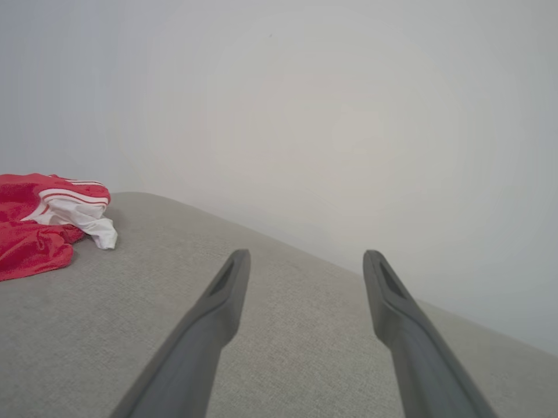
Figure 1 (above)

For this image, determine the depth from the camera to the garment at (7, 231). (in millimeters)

about 350 mm

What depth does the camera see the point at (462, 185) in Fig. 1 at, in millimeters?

about 456 mm

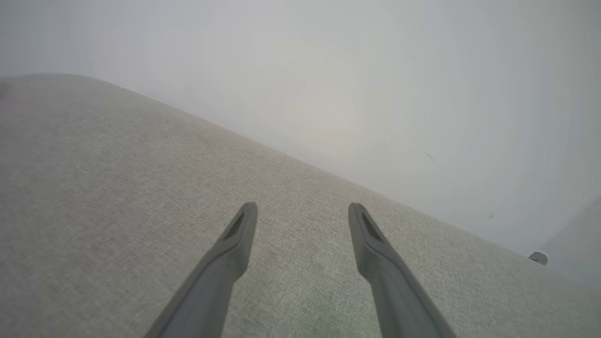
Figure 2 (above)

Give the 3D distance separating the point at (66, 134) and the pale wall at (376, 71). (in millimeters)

about 408 mm

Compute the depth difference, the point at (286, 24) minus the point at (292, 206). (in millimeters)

about 168 mm

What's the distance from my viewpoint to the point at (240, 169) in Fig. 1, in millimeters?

about 670 mm

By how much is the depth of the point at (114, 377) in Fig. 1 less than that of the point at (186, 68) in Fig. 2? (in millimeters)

266 mm

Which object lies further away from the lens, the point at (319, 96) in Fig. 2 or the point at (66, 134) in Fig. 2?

the point at (319, 96) in Fig. 2

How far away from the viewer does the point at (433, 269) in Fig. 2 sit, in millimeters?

about 193 mm

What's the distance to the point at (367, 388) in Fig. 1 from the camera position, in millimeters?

about 244 mm

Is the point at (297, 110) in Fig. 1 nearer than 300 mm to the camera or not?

no

